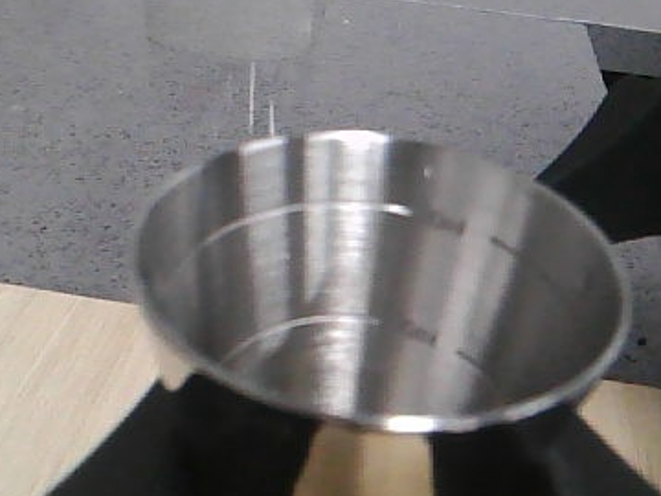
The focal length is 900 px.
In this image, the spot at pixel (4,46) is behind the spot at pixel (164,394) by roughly 47.3 centimetres.
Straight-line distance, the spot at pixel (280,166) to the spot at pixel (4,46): 52.2 centimetres.
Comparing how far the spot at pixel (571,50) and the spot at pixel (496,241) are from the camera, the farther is the spot at pixel (571,50).
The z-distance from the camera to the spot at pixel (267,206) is 10.4 centimetres.
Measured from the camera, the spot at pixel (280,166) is 10.3 centimetres away.
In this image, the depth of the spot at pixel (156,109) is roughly 52.3 centimetres.
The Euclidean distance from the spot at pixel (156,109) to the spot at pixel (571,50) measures 32.9 centimetres.
